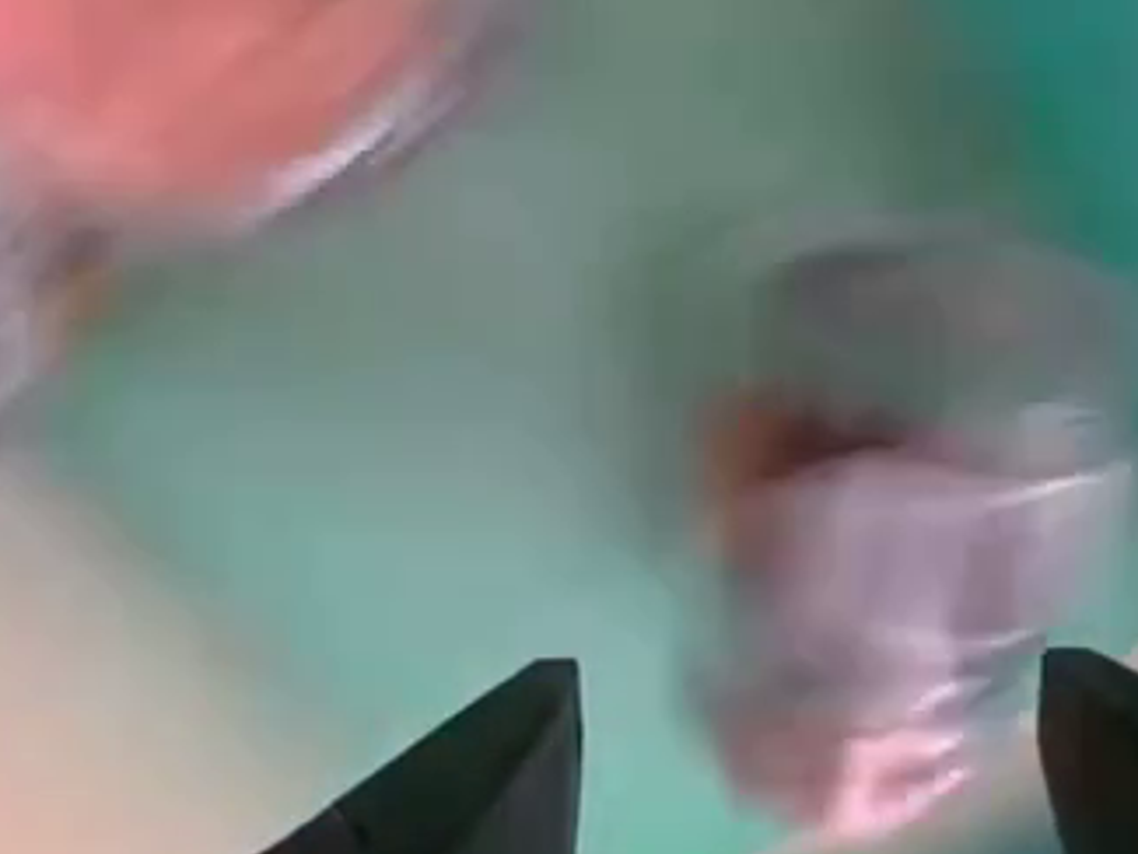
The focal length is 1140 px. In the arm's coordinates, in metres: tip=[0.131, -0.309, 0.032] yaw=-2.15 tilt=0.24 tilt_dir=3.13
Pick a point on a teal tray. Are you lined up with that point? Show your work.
Teal tray: at (583, 502)
Going straight down, the gripper lands at: (740, 516)
Offset right in the image: about -0.019 m
Offset up in the image: about 0.001 m
Image right, in the arm's axes = (cos(yaw), sin(yaw)) = (cos(-2.15), sin(-2.15)) = (-0.547, -0.837)
Image up, in the arm's axes = (-sin(yaw), cos(yaw)) = (0.837, -0.547)
Move = offset right * image right + offset up * image up = -0.019 * (-0.547, -0.837) + 0.001 * (0.837, -0.547) = (0.011, 0.015) m
New position = tip + move = (0.131, -0.309) + (0.011, 0.015) = (0.142, -0.294) m
Distance to move = sqrt(0.011^2 + 0.015^2) = 0.019 m
Lined up (within 0.02 m)? 0.019 < 0.02, so yes
